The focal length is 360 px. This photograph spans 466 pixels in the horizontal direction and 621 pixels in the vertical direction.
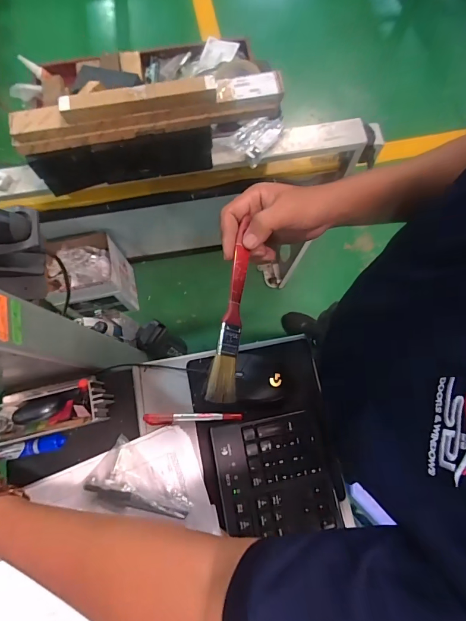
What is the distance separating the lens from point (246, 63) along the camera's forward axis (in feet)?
3.343

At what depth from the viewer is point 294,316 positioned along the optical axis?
160.9 centimetres

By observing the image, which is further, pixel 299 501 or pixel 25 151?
pixel 25 151

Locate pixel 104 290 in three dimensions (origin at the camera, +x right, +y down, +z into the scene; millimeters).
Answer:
(-484, -75, 1372)

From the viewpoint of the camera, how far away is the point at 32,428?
464 mm

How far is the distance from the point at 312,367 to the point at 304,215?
0.751ft

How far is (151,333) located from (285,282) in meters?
1.052

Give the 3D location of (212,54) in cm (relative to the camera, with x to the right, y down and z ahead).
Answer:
(-6.1, -76.2, 108.2)

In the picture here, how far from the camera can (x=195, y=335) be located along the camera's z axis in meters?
1.542

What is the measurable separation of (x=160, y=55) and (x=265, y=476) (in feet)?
4.048

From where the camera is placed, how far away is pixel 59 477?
0.477m

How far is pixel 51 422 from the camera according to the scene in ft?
1.534

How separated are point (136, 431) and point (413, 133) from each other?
2646 millimetres

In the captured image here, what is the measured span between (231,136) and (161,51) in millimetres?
401

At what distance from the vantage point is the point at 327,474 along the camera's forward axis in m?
0.465

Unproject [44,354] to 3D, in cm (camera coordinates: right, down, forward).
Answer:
(-20.5, 4.8, 39.5)

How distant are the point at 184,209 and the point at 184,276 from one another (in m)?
0.535

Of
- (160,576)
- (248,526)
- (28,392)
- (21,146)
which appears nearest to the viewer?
(160,576)

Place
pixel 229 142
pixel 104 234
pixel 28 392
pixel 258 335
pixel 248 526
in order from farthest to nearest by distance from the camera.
pixel 258 335, pixel 104 234, pixel 229 142, pixel 28 392, pixel 248 526

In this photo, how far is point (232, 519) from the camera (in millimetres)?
445

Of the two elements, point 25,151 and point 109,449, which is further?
point 25,151

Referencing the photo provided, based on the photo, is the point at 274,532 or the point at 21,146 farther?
the point at 21,146

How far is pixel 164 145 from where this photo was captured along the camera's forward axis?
2.889 ft
